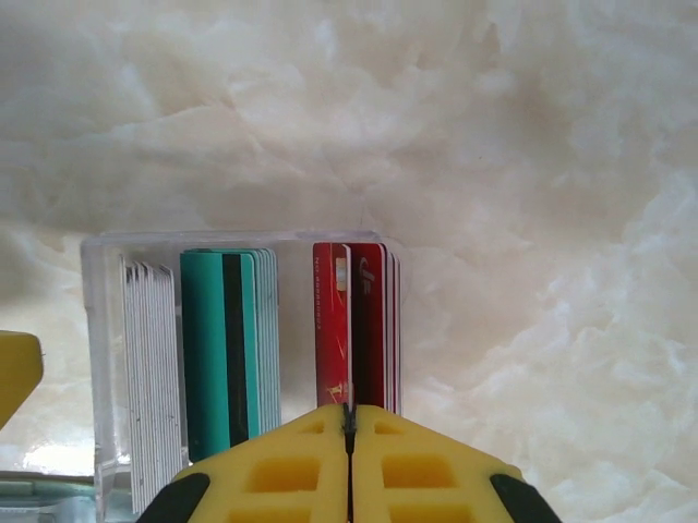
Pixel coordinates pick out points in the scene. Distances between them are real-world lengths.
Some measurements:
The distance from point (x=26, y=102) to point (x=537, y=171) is 22.9 centimeters.
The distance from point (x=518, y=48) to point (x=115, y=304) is 21.7 centimeters.
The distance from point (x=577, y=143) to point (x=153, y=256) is 20.2 centimeters.
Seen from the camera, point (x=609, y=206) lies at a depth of 20.4 centimeters.
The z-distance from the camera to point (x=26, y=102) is 18.2 centimeters.
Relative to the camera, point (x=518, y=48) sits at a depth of 19.6 centimeters.
